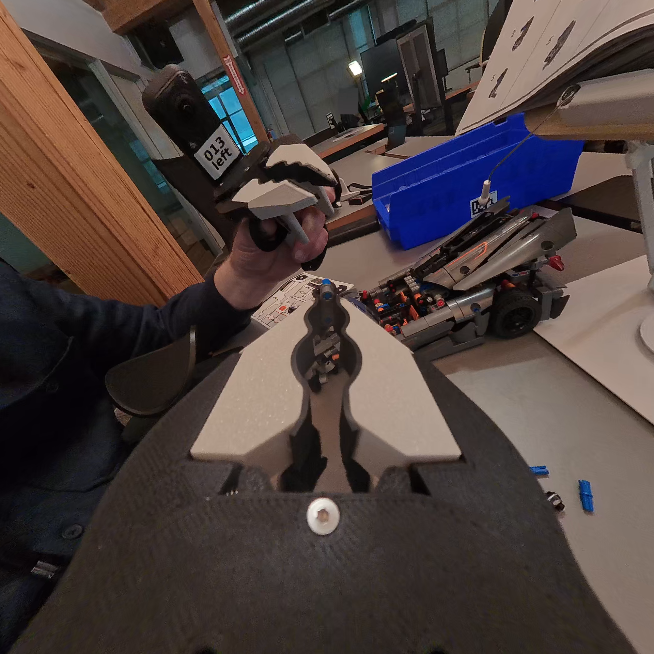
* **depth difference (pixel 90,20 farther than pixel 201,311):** 273.9 centimeters
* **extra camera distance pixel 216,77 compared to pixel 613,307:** 459.1 centimeters
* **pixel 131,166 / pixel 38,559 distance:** 480.0 centimeters
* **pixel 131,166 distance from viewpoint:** 367.0 centimeters
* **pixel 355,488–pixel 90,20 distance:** 542.4 centimeters
